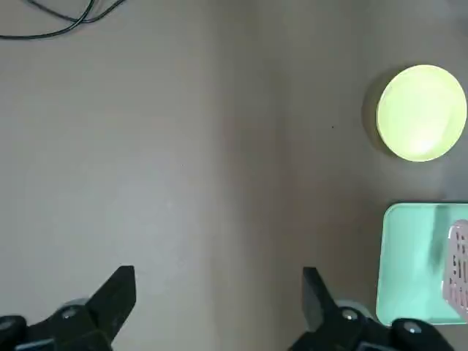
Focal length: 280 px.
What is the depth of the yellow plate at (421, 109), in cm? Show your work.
Physical size ≈ 18.5 cm
Opposite edges: (421, 65), (421, 161)
Size in the image = 161 - 65 = 96 px
Depth = focal length · physical size / size in the image = 280 · 18.5 / 96 = 54.0 cm
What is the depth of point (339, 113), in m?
0.553
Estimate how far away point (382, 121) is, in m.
0.555
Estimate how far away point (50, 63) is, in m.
0.501
